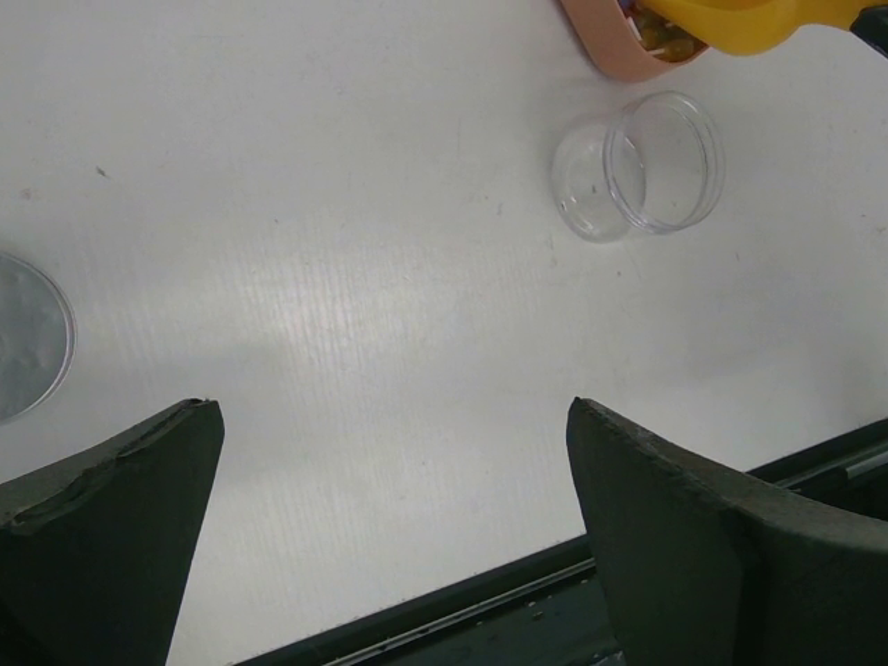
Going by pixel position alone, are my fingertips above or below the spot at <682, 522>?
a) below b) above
b) above
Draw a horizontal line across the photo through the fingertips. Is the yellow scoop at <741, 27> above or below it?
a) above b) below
a) above
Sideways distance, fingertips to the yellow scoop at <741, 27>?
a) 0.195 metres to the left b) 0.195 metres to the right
b) 0.195 metres to the right
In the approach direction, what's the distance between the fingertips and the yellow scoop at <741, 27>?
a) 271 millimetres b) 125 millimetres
a) 271 millimetres
